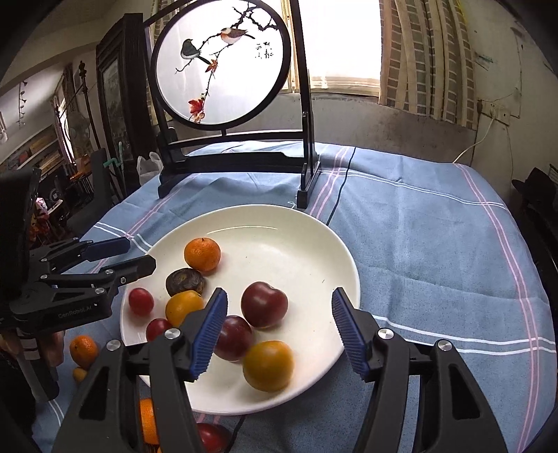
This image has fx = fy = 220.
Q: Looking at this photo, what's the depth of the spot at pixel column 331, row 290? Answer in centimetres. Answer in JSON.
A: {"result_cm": 20.5}
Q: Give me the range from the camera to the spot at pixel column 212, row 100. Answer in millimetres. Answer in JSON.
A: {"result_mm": 335}
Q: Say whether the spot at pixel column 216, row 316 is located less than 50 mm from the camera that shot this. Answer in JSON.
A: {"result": false}
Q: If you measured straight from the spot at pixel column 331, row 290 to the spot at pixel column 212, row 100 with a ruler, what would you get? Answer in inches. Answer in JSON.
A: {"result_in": 15.1}
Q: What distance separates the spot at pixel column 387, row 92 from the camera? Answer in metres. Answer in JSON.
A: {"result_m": 0.607}
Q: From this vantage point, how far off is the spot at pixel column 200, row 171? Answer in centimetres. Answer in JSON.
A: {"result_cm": 45.0}
